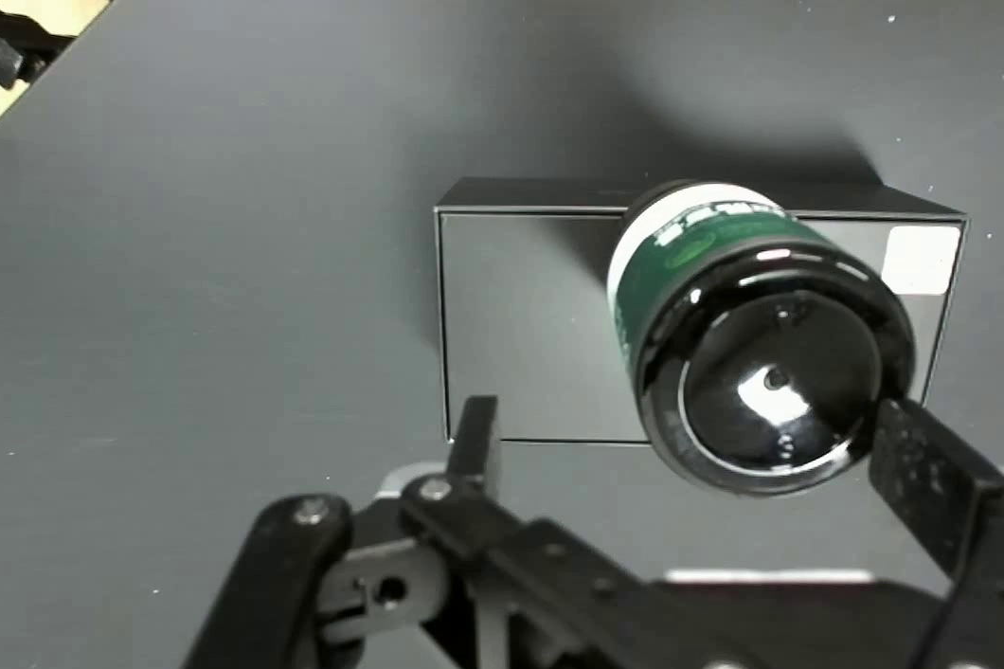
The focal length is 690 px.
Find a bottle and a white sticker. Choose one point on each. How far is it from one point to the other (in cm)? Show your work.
Bottle: at (765, 337), depth ≈ 14.9 cm
White sticker: at (921, 247), depth ≈ 26.0 cm
Gap in the image plane ≈ 9.7 cm
Depth gap = 26.0 - 14.9 = 11.1 cm
Straight-line distance = sqrt(gap in the image plane^2 + depth gap^2) = sqrt(9.7^2 + 11.1^2) = 14.7 cm
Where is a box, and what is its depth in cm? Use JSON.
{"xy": [525, 230], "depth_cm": 25.8}
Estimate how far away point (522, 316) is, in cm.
27.0
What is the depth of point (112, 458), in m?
0.385
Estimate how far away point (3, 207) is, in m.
0.335
